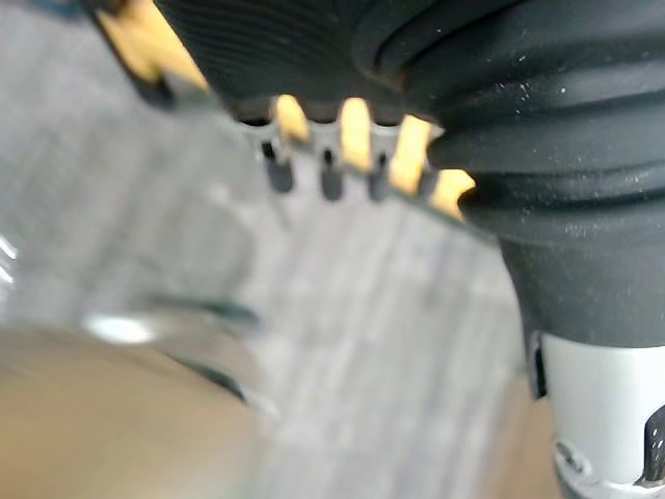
(1) how far away is the point at (616, 242) from the camera in this shot
(in mm) A rough figure will do.
Solution: 54
(2) Depth of the point at (588, 460) from the viewer in mm? A rough figure will do.
Solution: 82
(3) Say whether the point at (349, 272) is located less than 900 mm from the camera that shot this.
Solution: Yes
(4) Is it the point at (26, 366) or the point at (464, 340) that's farther from the camera?
Solution: point at (464, 340)
(5) How far from the camera would you say the point at (353, 209) is in mm? A rough figure will do.
Solution: 630
(6) Estimate how far from the lens the point at (406, 247) is. (in mm) A rough figure will do.
Solution: 662
